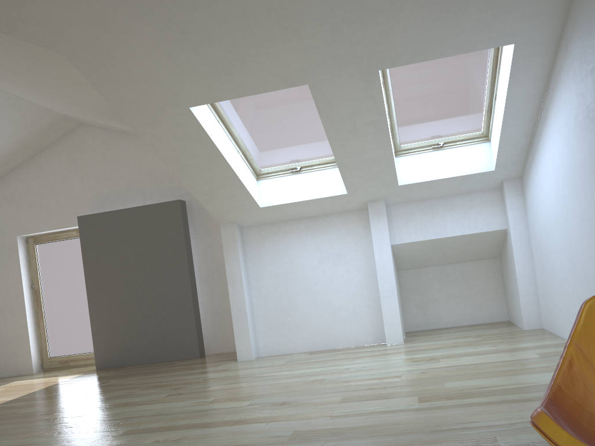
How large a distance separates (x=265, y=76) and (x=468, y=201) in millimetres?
2991

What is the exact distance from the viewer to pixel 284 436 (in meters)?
2.96

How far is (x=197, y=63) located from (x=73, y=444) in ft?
9.47

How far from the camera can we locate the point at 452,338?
18.8ft

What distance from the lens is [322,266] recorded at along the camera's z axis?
637cm

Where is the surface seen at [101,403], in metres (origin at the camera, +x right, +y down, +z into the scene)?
(-1.84, 1.69, 4.87)

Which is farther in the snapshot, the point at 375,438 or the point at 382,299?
the point at 382,299

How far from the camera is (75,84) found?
16.9ft

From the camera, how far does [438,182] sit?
580 cm

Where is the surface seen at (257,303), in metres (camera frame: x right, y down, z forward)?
(-0.50, 1.01, 6.53)

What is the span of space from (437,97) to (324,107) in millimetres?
1262

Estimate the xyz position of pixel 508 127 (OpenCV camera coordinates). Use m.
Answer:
(2.02, -0.92, 4.94)

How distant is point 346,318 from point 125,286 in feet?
10.9

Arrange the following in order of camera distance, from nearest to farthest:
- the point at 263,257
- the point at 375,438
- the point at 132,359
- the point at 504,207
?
the point at 375,438 < the point at 504,207 < the point at 263,257 < the point at 132,359

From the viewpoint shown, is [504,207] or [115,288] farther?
[115,288]

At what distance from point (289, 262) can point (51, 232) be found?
426cm

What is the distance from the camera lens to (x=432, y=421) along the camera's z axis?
2829mm

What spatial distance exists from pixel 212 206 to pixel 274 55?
8.13 ft

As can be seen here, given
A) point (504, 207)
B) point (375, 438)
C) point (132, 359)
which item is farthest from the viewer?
point (132, 359)

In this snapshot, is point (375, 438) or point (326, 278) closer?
point (375, 438)

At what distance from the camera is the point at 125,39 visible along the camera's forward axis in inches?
155

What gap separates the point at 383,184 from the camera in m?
5.81

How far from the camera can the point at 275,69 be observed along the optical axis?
13.9 ft
